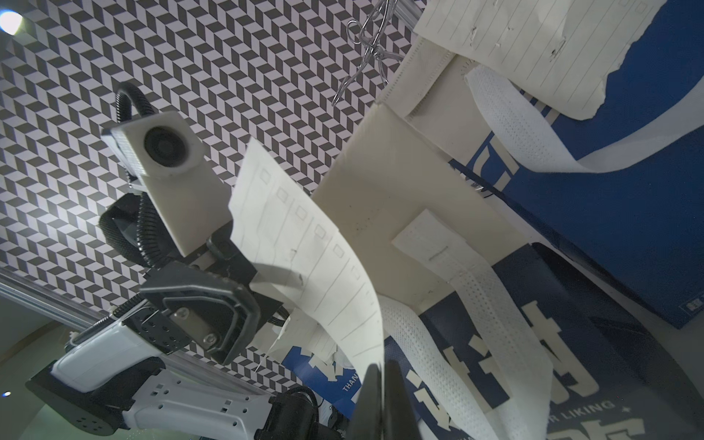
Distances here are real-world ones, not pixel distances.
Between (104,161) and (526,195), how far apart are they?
0.758m

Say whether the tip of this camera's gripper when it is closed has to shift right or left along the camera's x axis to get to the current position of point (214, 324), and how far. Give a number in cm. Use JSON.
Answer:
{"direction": "left", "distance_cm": 10.0}

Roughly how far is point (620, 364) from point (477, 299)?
0.194 ft

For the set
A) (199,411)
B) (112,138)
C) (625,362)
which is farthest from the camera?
(199,411)

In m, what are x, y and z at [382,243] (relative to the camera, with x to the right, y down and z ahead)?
(0.009, 0.008, 0.126)

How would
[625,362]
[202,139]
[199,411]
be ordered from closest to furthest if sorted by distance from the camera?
[625,362]
[199,411]
[202,139]

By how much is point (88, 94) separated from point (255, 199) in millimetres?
649

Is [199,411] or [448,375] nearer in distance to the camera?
[448,375]

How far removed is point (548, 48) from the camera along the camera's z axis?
15.5cm

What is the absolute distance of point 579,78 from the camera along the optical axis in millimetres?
154

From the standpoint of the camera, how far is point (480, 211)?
11.0 cm

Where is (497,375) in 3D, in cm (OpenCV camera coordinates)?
(6.7, 7.0, 12.5)

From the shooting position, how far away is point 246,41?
20.87 inches

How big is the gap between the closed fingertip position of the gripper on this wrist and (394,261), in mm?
52

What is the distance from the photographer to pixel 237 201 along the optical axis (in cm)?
13.2

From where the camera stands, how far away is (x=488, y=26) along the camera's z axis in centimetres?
16.3

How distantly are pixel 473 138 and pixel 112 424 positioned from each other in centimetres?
54.7

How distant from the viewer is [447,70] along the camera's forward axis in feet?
0.573

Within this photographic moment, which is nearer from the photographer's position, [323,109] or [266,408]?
[266,408]

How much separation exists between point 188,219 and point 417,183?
0.158m

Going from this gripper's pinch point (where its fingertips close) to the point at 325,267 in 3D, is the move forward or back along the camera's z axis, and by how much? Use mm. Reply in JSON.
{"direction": "forward", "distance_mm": 19}

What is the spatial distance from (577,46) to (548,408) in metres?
0.191

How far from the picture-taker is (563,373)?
0.115 meters

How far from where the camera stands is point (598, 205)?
14.9 cm

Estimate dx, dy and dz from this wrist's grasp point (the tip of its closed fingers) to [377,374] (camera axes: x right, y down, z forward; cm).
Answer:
(-0.1, -0.7, -1.5)

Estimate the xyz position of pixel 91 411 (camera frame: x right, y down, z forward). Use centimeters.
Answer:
(-35.7, 22.2, 31.8)

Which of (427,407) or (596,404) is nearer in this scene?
(596,404)
